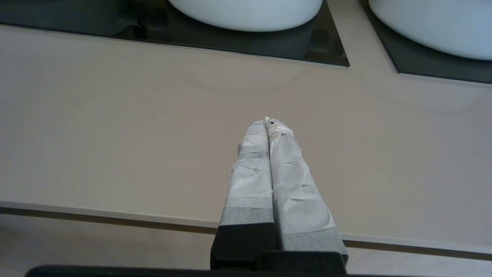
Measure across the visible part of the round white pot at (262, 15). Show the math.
True size ≈ 23.4 cm
Edge pixels: (188, 15), (314, 15)
Size in pixels = 314 - 188 = 126 px
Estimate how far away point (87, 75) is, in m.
0.353
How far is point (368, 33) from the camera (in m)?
0.485
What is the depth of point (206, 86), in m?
0.357
